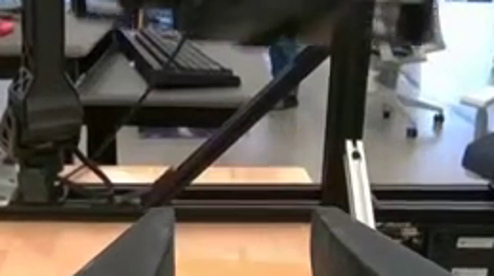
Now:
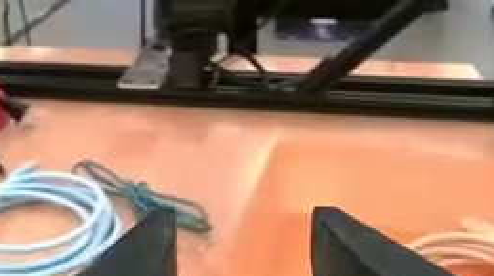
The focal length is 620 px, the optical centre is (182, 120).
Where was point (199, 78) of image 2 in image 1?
[48, 193]
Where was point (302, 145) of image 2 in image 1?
hidden
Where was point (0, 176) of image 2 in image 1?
out of view
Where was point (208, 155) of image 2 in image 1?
[55, 271]
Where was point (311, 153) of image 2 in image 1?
hidden
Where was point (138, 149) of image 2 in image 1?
out of view
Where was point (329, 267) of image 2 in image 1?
on the gripper
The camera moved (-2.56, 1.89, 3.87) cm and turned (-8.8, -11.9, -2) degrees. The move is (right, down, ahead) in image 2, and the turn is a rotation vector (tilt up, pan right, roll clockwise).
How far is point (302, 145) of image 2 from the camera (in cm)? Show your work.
Same point in image 1: hidden, so can't triangulate
Estimated depth ≈ 53.4 cm
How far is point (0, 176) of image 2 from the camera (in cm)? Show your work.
Same point in image 1: out of view, so can't triangulate
Estimated depth ≈ 62.1 cm
